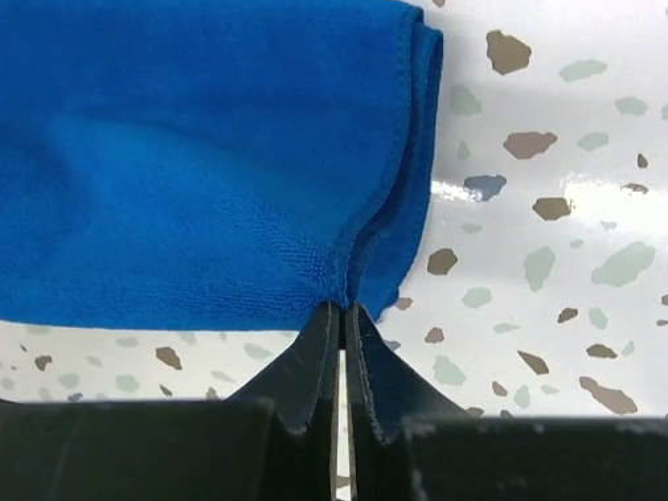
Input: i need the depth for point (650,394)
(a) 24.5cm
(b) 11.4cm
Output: a
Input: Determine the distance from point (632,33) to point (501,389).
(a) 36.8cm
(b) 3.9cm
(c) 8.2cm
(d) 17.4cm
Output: d
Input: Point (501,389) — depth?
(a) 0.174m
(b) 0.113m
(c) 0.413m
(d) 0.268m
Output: d
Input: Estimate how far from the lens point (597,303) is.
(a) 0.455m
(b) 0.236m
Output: b
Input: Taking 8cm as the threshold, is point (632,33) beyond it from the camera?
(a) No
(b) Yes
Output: b
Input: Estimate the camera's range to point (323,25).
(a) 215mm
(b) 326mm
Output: a
